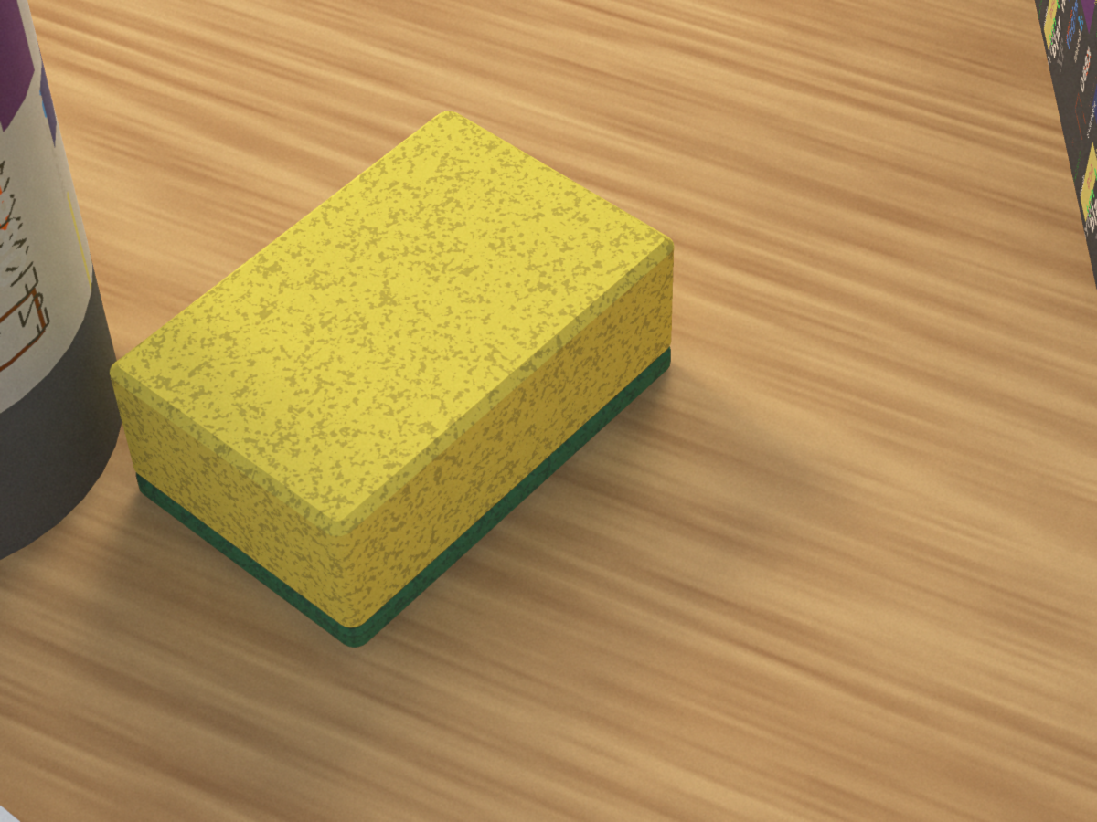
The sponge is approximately 7.5 cm in width.
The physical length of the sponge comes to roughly 10.8 cm.
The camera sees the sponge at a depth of 45.0 cm.
